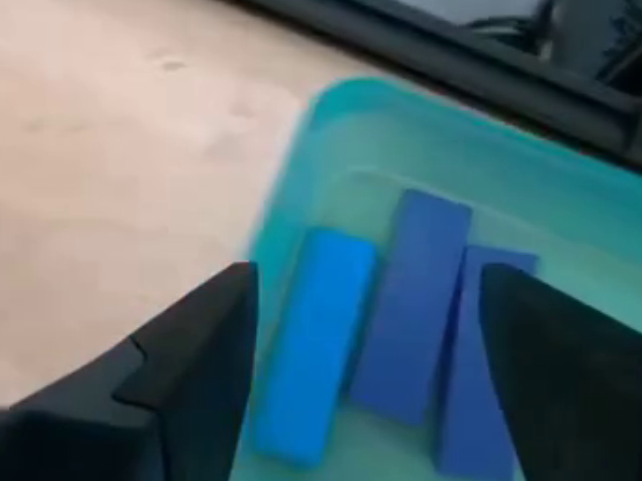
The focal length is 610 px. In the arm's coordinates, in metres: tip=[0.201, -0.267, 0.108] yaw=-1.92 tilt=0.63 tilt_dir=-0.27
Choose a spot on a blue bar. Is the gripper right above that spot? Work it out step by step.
Blue bar: pixel (322, 311)
Going straight down, the gripper lands at: (359, 312)
Error right in the image ≈ -0.012 m
Error up in the image ≈ 0.000 m
Image right, in the arm's axes = (cos(yaw), sin(yaw)) = (cos(-1.92), sin(-1.92)) = (-0.342, -0.940)
Image up, in the arm's axes = (-sin(yaw), cos(yaw)) = (0.940, -0.342)
Move = error right × image right + error up × image up = -0.012 × (-0.342, -0.940) + 0.000 × (0.940, -0.342) = (0.004, 0.011) m
Target = tip + move = (0.201, -0.267) + (0.004, 0.011) = (0.205, -0.256) m
Distance to move = √(0.004² + 0.011²) = 0.012 m
Lined up (within 0.02 m)? 0.012 < 0.02, so yes
